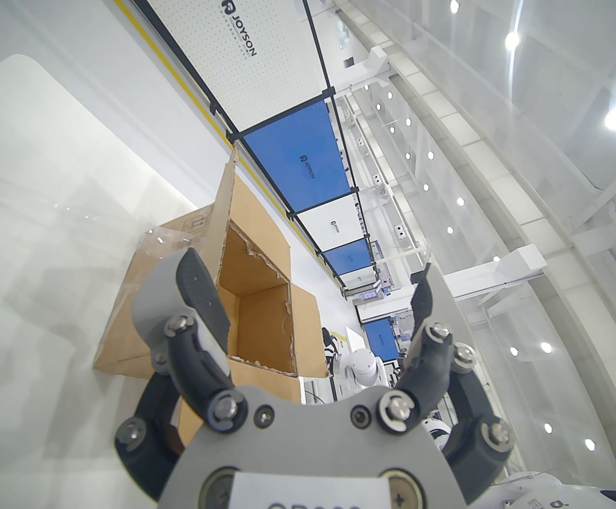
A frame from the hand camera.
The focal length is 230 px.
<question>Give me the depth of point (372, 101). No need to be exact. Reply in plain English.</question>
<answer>The distance from the camera to point (372, 101) is 6.9 m.</answer>
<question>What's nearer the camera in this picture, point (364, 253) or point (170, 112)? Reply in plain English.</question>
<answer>From the camera's viewpoint, the closer of point (364, 253) and point (170, 112) is point (170, 112).</answer>
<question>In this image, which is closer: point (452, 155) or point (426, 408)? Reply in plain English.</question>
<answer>Depth-wise, of point (452, 155) and point (426, 408), the nearer is point (426, 408).</answer>
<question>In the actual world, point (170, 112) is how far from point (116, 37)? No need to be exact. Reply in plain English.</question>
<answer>Measured in 3D, the distance from point (170, 112) to point (116, 37) is 0.5 m.</answer>
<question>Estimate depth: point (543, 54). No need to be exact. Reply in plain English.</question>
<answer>The image puts point (543, 54) at a depth of 2.7 m.</answer>
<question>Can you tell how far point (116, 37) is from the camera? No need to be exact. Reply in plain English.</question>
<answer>Measured from the camera, point (116, 37) is 1.2 m away.</answer>
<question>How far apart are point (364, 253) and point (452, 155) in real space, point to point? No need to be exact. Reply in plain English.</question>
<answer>A string stretched from point (364, 253) to point (452, 155) would measure 3.1 m.</answer>
